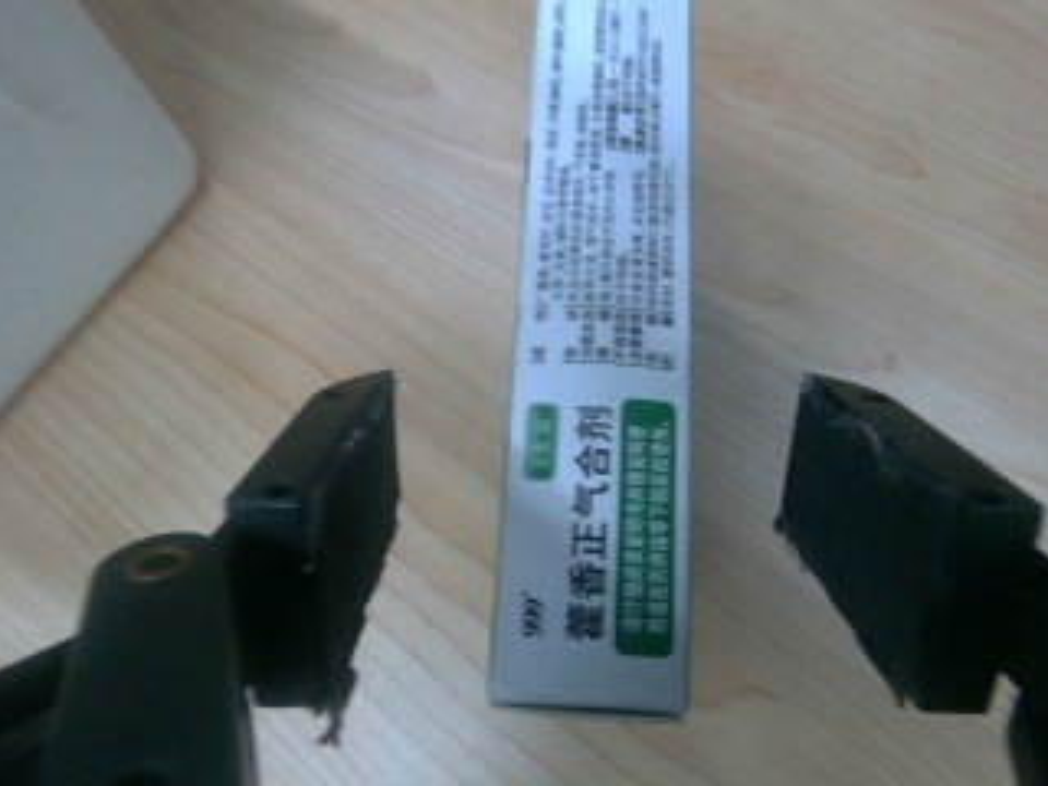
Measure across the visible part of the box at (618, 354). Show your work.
True size: about 2.6 cm
Endpoints: (517, 347), (690, 360)
Size in the image = sqrt((690 - 517)^2 + (360 - 347)^2) = 173 px
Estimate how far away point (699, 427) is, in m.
0.20
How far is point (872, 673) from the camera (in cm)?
18.0
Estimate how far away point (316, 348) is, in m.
0.21
